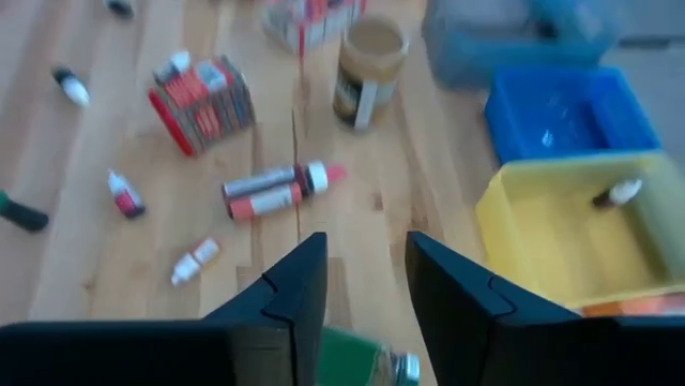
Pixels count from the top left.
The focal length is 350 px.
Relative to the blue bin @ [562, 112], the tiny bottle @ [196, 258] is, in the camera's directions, 400 millimeters left, 157 millimeters down and 132 millimeters back.
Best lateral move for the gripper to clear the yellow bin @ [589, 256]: left.
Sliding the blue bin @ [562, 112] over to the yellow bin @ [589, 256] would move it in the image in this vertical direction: down.
